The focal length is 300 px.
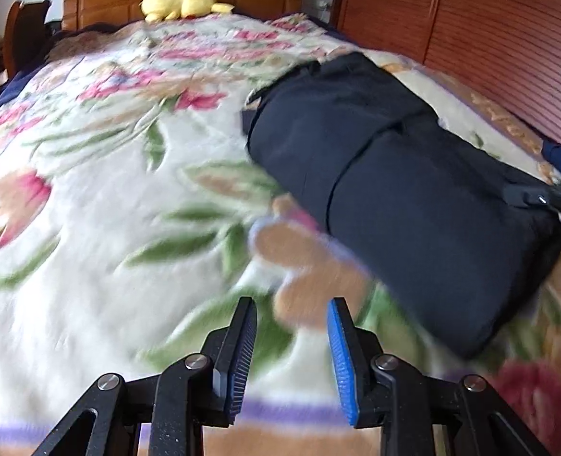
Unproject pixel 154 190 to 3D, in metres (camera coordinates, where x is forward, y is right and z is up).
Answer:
(0.259, -0.119, 0.035)

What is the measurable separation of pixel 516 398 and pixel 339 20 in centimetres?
170.9

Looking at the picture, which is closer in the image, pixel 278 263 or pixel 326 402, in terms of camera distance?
pixel 326 402

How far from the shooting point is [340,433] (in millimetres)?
122

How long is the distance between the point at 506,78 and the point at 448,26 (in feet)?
0.993

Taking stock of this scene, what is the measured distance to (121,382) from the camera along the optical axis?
0.215 feet

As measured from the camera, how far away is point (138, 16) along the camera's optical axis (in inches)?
44.41

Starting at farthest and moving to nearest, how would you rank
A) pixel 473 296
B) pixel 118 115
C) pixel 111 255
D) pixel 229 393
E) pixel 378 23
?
pixel 378 23
pixel 118 115
pixel 111 255
pixel 473 296
pixel 229 393

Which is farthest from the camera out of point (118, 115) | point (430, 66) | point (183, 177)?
point (430, 66)

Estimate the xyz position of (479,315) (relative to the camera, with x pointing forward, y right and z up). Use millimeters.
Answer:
(128, 107, -47)

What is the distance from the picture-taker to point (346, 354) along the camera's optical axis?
8.1cm

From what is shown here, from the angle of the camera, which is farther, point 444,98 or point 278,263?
point 444,98

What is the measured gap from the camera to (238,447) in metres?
0.113

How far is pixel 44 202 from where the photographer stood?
23.2 cm

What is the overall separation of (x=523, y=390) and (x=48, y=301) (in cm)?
34.4

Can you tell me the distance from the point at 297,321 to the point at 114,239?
153 millimetres

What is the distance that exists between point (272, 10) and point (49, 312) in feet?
5.905

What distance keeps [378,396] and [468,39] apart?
3.643 ft

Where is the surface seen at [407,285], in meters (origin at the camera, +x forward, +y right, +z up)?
(0.169, 0.078, -0.036)

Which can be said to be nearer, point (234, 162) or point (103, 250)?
point (103, 250)

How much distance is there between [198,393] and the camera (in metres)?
0.068

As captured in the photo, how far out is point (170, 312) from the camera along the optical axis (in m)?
0.171

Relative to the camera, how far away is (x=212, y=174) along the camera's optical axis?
0.286 metres
